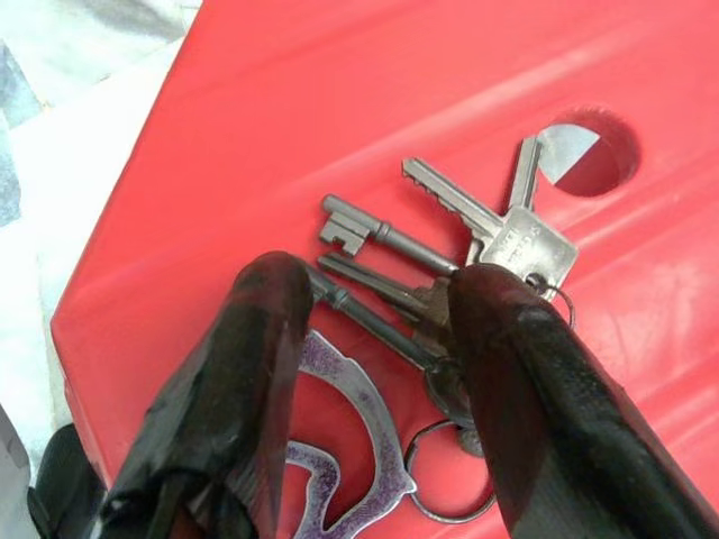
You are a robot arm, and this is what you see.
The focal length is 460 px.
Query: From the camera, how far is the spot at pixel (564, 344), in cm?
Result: approx. 6.3 cm
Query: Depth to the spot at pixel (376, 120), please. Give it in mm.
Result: approx. 127 mm
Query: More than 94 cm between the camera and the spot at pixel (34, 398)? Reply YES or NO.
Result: NO
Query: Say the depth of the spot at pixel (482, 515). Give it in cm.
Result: approx. 10.6 cm
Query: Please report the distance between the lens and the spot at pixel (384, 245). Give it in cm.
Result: approx. 11.7 cm
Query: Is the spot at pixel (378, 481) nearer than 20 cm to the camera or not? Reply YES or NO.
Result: YES
